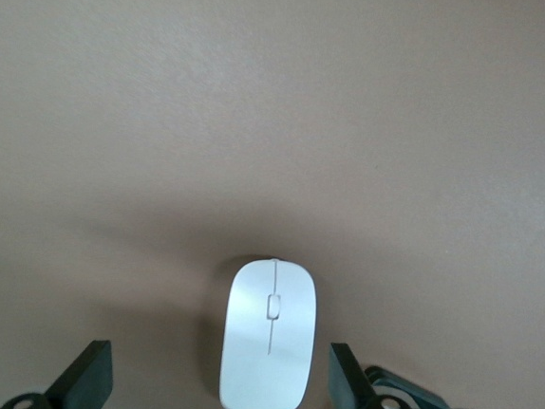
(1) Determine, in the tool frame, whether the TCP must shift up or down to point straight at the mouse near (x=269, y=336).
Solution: down
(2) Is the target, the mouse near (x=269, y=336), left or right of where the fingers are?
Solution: right
